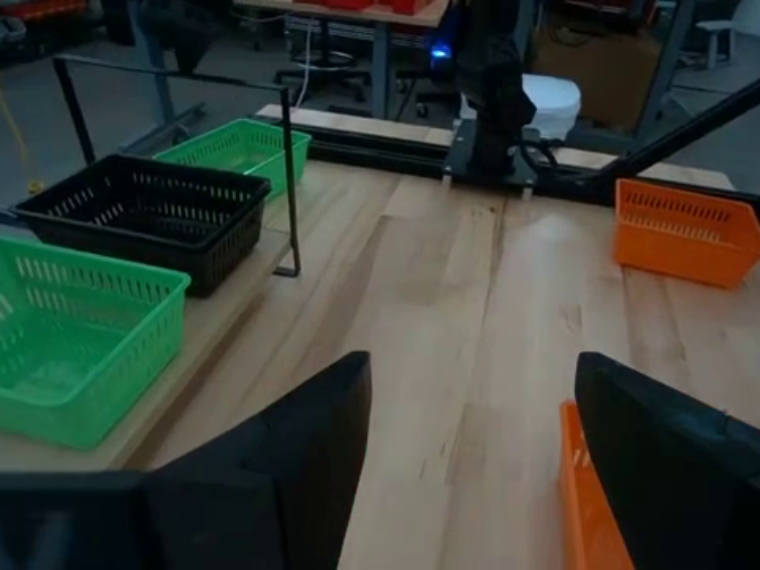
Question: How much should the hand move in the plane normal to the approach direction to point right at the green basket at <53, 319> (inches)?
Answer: The alignment correction needed for the green basket at <53, 319> in gripper coordinates is 11.0 inches left and 3.4 inches down.

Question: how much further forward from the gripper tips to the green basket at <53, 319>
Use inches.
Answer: Estimated 9.2 inches.

